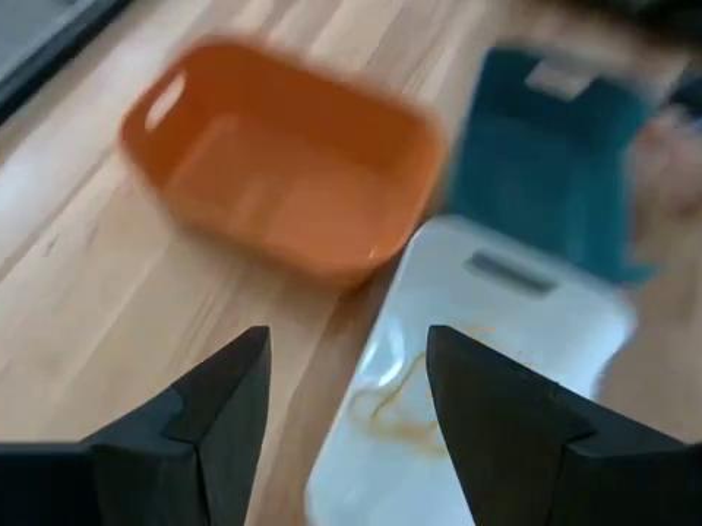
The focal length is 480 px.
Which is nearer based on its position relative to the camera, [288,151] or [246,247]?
[246,247]

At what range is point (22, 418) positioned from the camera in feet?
0.923

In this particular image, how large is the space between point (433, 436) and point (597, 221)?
223 mm

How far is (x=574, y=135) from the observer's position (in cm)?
45.8

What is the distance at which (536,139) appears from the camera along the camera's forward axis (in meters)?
0.472

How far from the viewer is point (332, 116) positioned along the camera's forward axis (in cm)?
38.6

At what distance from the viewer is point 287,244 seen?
36.8cm

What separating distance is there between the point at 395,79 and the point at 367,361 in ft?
0.975

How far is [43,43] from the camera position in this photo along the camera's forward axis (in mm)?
409

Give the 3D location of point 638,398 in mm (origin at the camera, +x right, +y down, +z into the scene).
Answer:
(210, 100, 362)

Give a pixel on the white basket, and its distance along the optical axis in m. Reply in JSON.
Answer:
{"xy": [483, 316], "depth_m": 0.364}

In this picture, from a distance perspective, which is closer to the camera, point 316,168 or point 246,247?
point 246,247

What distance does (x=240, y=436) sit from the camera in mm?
76

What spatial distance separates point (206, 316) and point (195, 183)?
0.379 ft

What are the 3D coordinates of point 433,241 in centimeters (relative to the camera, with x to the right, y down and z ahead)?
(5.3, -1.4, 31.5)

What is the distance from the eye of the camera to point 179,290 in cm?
33.9

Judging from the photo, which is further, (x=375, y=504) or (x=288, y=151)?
(x=288, y=151)

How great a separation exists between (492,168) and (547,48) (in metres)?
0.202
